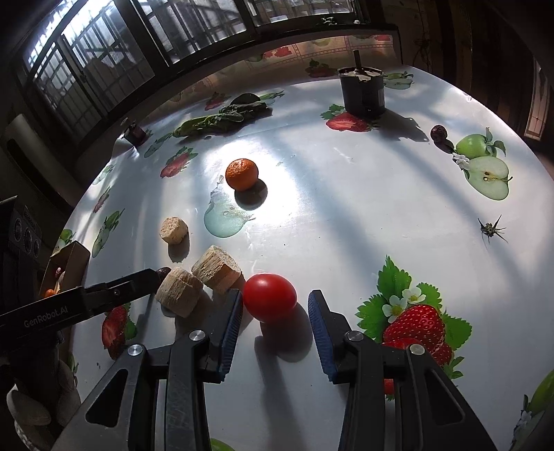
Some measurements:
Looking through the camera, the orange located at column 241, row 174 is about 19 centimetres away.
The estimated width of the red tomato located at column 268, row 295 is 3 centimetres.
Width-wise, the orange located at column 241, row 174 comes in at 3 centimetres.
